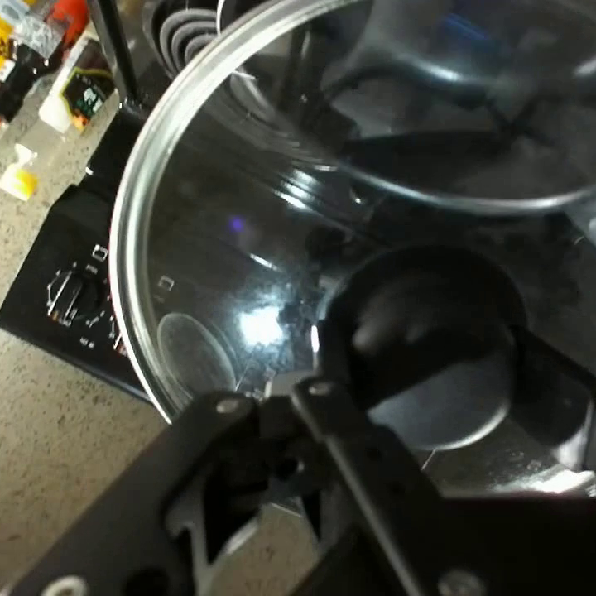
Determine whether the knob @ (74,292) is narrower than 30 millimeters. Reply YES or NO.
NO
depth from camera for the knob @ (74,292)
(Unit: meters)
0.642 meters
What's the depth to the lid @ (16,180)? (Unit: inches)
27.0 inches
